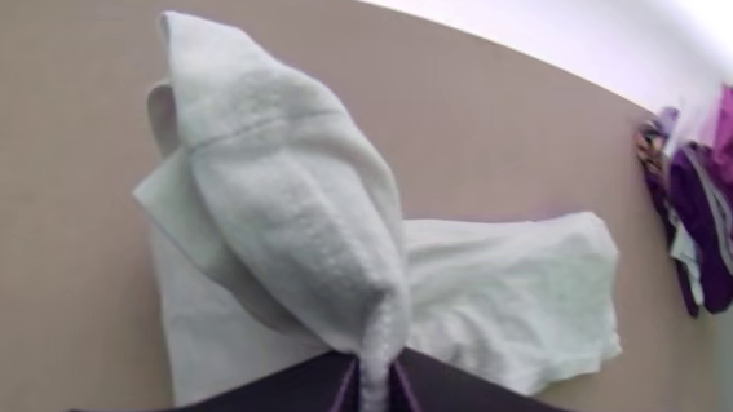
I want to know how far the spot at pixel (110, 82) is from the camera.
The depth is 26.2 centimeters.
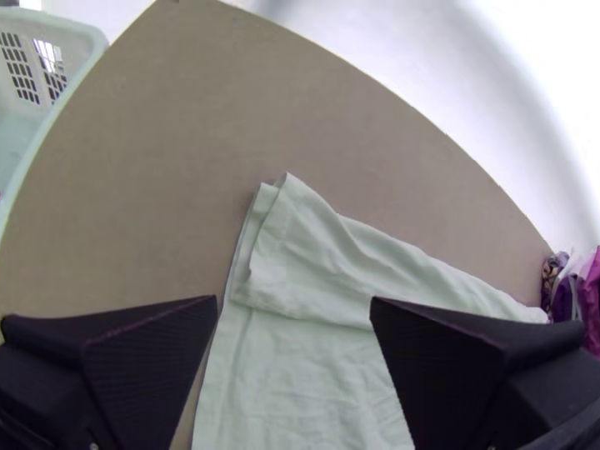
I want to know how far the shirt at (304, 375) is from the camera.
The depth is 24.5 centimeters.
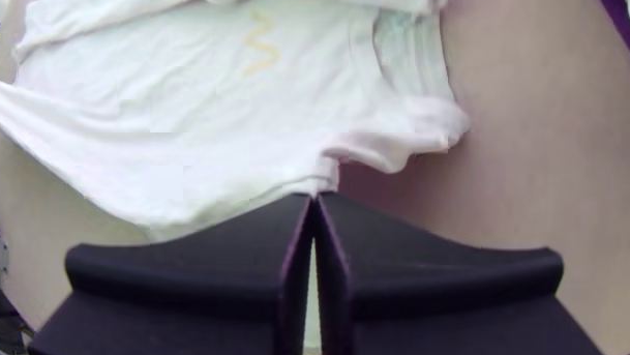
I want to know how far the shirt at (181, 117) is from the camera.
The depth is 26.9 centimeters.
